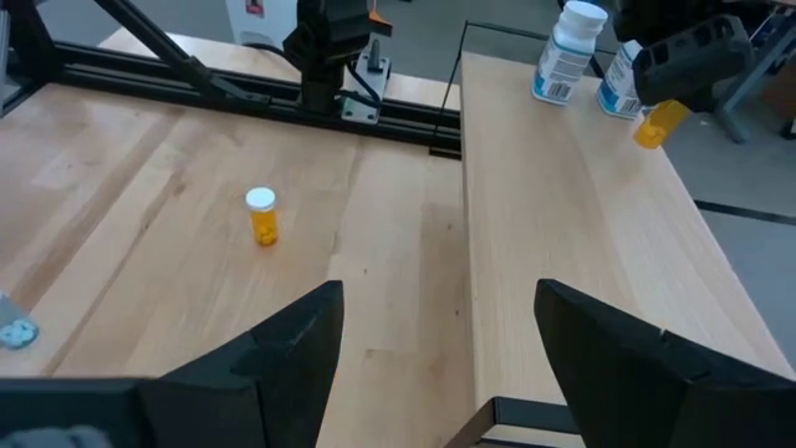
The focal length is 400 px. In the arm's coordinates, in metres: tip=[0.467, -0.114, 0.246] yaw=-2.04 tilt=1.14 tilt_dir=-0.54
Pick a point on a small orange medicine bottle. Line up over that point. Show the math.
Small orange medicine bottle: at (658, 122)
Spot straight below the gripper: below the picture
Gap right in the picture ~ 0.224 m
Gap up in the picture ~ 0.243 m
Picture right, in the arm's axes = (cos(yaw), sin(yaw)) = (cos(-2.04), sin(-2.04)) = (-0.452, -0.892)
Picture up, in the arm's axes = (-sin(yaw), cos(yaw)) = (0.892, -0.452)
Move = gap right * picture right + gap up * picture up = 0.224 * (-0.452, -0.892) + 0.243 * (0.892, -0.452) = (0.116, -0.310) m
Goal = tip + move = (0.467, -0.114) + (0.116, -0.310) = (0.583, -0.424) m
Distance to move = sqrt(0.116**2 + (-0.310)**2) = 0.331 m
Lined up before the move (within 0.02 m)? 0.331 >= 0.02, so no
